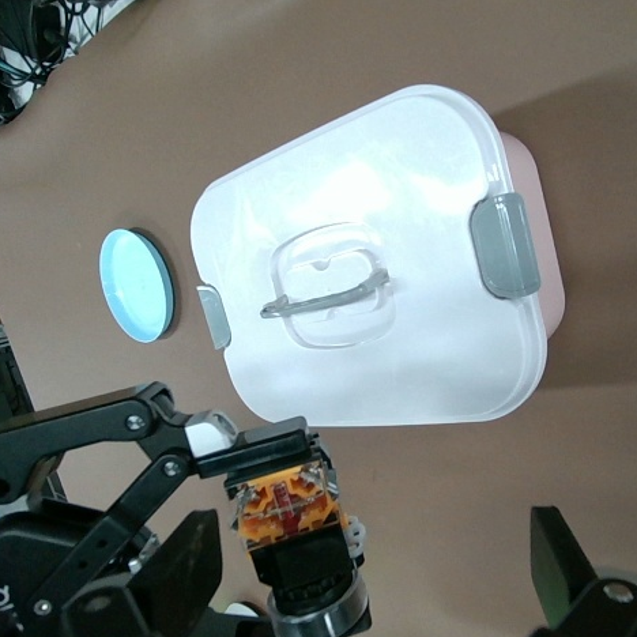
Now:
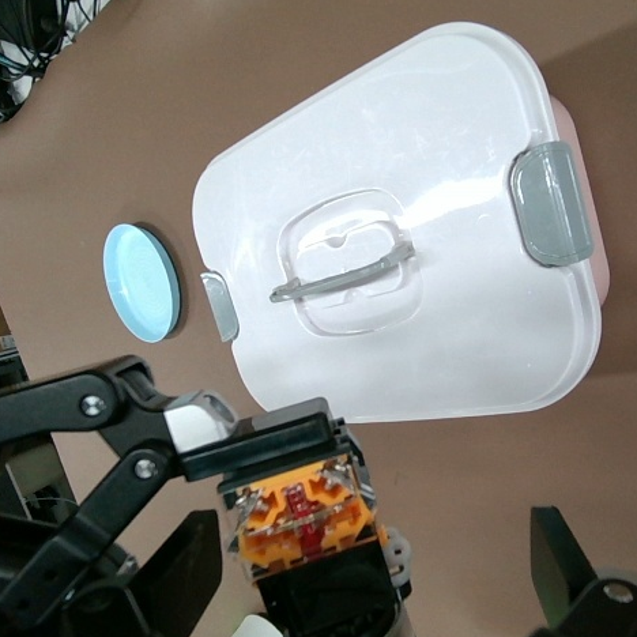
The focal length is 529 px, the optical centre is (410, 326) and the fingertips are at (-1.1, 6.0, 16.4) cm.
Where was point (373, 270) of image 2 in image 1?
[353, 294]
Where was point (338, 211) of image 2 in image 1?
[323, 238]
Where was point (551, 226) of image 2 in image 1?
[504, 265]
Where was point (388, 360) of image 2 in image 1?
[366, 371]
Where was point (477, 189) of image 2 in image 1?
[443, 229]
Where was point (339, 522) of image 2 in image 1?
[311, 510]
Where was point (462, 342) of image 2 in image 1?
[429, 359]
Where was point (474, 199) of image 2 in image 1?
[440, 237]
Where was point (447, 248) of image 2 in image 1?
[417, 277]
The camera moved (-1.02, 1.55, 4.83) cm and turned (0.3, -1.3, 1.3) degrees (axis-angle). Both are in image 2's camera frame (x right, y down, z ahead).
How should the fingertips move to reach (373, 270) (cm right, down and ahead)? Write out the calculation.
In image 1: (353, 294)
Lens distortion: small
Without the rotation = (353, 294) rotated by (-0.3, 1.3, -1.3) degrees = (364, 298)
Shift in y = 298 - 270 = 28 px
Pixels from centre = 298 - 326 = -28 px
Depth = (focal length × move down - pixels from centre × move ahead) / shift = (529 × 1.55 - (-28) × 4.83) / 28 = (819.95 - (-135.24)) / 28 = 955.19 / 28 = 34.1 cm
Right of the camera = (x - centre x) × depth / focal length = (373 - 410) × 34.1 / 529 = -2.4 cm
Down from the camera = (y - centre y) × depth / focal length = (270 - 326) × 34.1 / 529 = -3.6 cm
From the fingertips = (right, down, depth) - fingertips = (-2.4, -3.6, 34.1) - (-1.1, 6.0, 16.4) = (-1.3, -9.6, 17.7) cm
Between the fingers? no
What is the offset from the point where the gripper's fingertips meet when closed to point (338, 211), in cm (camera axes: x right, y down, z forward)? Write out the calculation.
In image 1: (323, 238)
Lens distortion: small
Without the rotation = (323, 238) rotated by (-0.3, 1.3, -1.3) degrees = (333, 243)
Shift in y = 243 - 211 = 32 px
Pixels from centre = 243 - 326 = -83 px
Depth = (focal length × move down - pixels from centre × move ahead) / shift = (529 × 1.55 - (-83) × 4.83) / 32 = (819.95 - (-400.89)) / 32 = 1220.84 / 32 = 38.2 cm
Right of the camera = (x - centre x) × depth / focal length = (338 - 410) × 38.2 / 529 = -5.2 cm
Down from the camera = (y - centre y) × depth / focal length = (211 - 326) × 38.2 / 529 = -8.3 cm
From the fingertips = (right, down, depth) - fingertips = (-5.2, -8.3, 38.2) - (-1.1, 6.0, 16.4) = (-4.1, -14.3, 21.8) cm
Between the fingers? no
